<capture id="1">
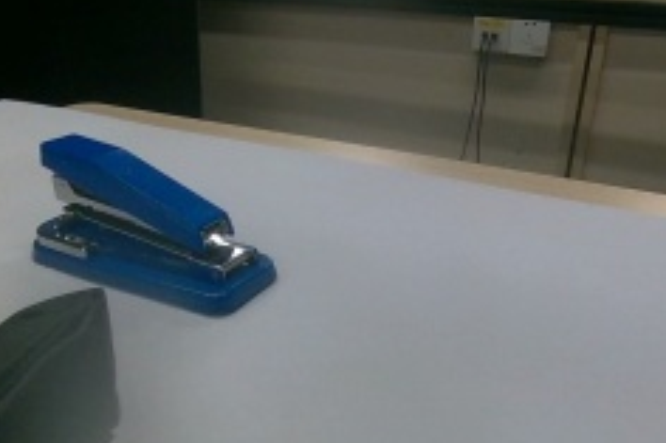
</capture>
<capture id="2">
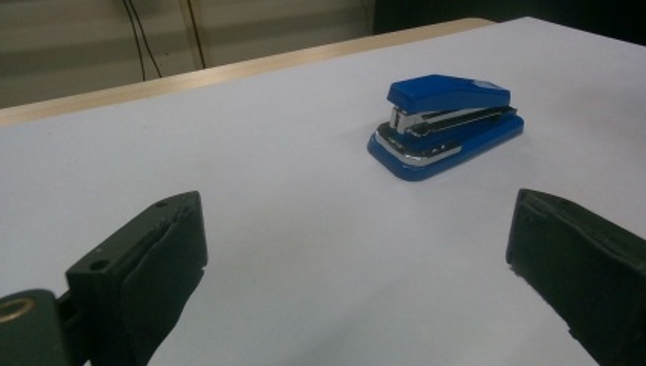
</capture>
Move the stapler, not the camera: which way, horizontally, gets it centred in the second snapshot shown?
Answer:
left
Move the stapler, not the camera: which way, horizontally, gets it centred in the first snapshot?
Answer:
right
